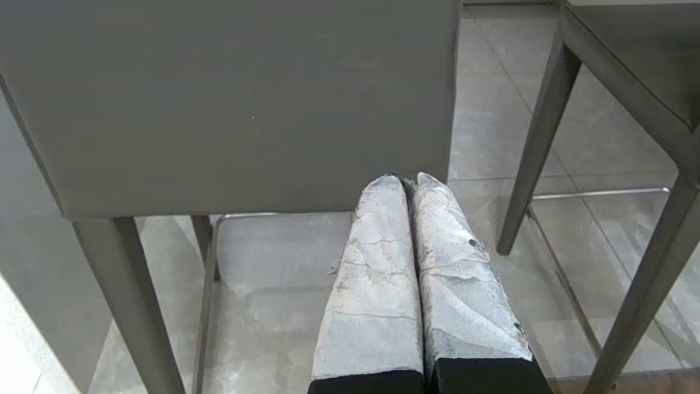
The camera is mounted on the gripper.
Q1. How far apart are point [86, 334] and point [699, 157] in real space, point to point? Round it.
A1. 101cm.

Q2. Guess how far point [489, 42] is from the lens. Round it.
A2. 211cm.

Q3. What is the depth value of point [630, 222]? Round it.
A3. 131cm.

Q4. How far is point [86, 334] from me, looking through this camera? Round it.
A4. 98cm.

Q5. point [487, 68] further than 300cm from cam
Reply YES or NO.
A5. NO.

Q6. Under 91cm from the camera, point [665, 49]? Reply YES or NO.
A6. YES.

